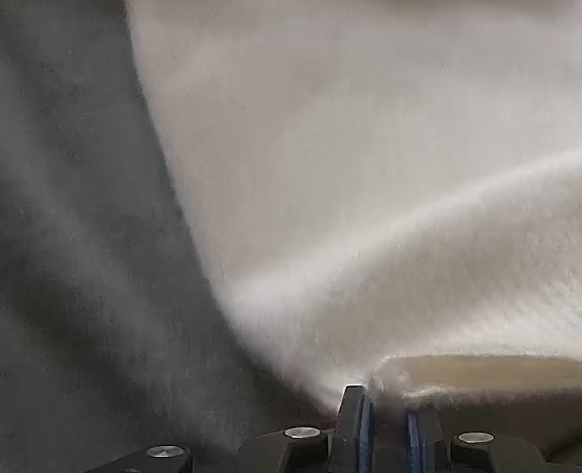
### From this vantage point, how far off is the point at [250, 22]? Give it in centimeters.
~27.1 cm.

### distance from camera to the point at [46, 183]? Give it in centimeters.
~21.4 cm.

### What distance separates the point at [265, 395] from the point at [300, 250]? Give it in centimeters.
~5.2 cm.

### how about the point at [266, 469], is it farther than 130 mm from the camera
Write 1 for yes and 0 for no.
0

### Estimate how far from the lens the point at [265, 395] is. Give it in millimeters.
~196 mm.

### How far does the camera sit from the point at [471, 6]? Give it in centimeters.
~32.3 cm.

